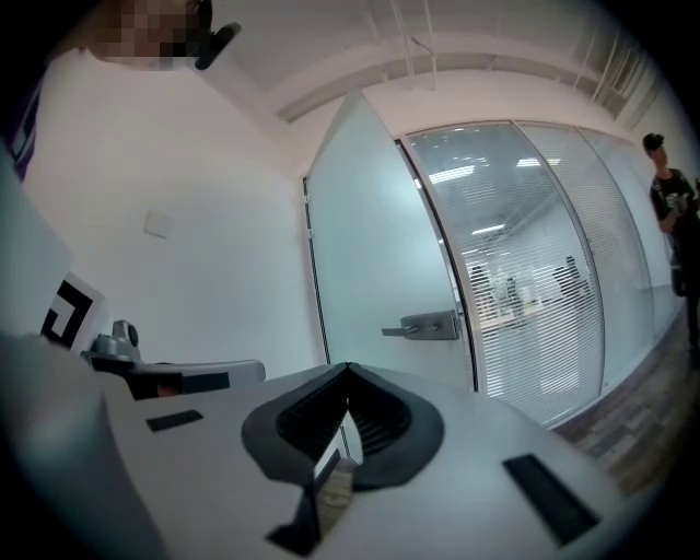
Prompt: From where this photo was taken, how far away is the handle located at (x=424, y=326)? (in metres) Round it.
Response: I'd estimate 0.41 metres.

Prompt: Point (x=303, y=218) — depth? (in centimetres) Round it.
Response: 118 centimetres from the camera.

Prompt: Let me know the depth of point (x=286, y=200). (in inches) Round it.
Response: Looks like 42 inches.

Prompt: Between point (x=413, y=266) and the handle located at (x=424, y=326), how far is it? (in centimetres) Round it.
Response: It comes to 17 centimetres.

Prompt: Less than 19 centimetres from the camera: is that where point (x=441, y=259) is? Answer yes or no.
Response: no

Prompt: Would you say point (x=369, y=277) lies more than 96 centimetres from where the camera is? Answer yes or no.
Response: no

